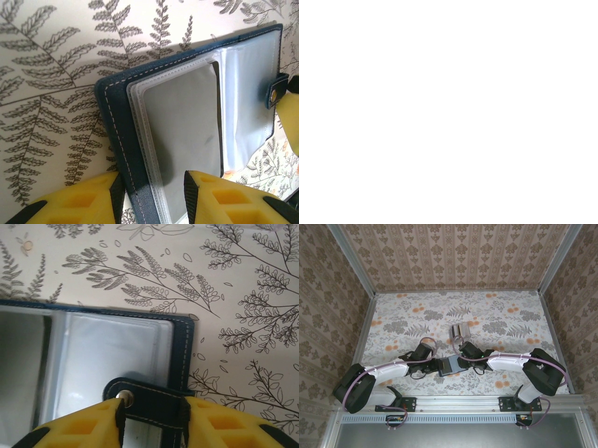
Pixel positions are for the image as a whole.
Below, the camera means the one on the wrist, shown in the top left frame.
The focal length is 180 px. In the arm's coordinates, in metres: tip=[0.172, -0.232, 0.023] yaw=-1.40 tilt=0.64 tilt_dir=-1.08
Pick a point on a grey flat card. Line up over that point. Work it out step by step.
Grey flat card: at (182, 154)
Where the gripper would land: (154, 178)
Gap right in the picture ≈ 0.021 m
Gap up in the picture ≈ 0.008 m
Picture right, in the arm's axes = (cos(yaw), sin(yaw)) = (cos(-1.40), sin(-1.40)) = (0.170, -0.985)
Picture up, in the arm's axes = (-sin(yaw), cos(yaw)) = (0.985, 0.170)
Move = gap right · picture right + gap up · picture up = 0.021 · (0.170, -0.985) + 0.008 · (0.985, 0.170) = (0.011, -0.019) m
New position = tip + move = (0.172, -0.232) + (0.011, -0.019) = (0.183, -0.251) m
Distance to move = √(0.011² + (-0.019)²) = 0.022 m
Lined up before moving (within 0.02 m)? 0.022 ≥ 0.02, so no
